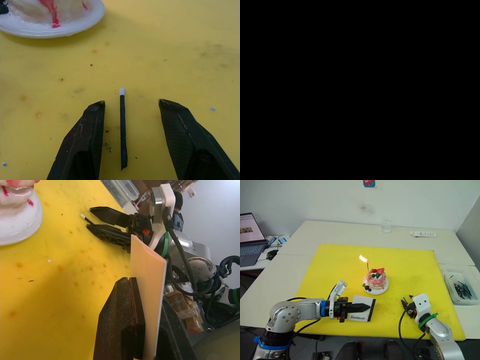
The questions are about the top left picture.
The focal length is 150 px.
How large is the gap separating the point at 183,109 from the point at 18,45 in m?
0.158

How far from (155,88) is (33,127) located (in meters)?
0.095

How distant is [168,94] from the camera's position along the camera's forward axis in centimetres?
12.2

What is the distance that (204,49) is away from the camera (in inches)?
6.59

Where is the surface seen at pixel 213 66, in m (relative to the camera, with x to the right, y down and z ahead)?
(0.098, -0.024, 0.151)

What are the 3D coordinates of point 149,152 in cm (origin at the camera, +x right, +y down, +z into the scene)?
(2.0, 4.0, 9.3)

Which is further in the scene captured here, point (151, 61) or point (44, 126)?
point (151, 61)

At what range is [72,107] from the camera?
4.23 inches

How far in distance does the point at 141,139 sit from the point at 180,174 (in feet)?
0.109

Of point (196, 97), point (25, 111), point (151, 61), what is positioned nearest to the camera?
point (25, 111)

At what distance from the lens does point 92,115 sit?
77 mm

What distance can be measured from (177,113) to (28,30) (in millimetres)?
144

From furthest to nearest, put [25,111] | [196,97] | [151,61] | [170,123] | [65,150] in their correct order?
[151,61] > [196,97] > [25,111] > [170,123] > [65,150]

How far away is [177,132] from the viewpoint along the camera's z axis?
0.237ft

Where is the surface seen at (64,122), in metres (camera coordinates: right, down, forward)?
(-0.037, 0.022, 0.100)

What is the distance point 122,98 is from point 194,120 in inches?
2.10

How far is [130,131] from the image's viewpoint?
0.330ft

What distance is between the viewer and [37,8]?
129 mm

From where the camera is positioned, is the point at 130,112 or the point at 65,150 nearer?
the point at 65,150

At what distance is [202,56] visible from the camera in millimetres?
159

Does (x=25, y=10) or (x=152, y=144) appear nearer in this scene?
(x=152, y=144)

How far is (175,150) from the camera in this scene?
0.074 m
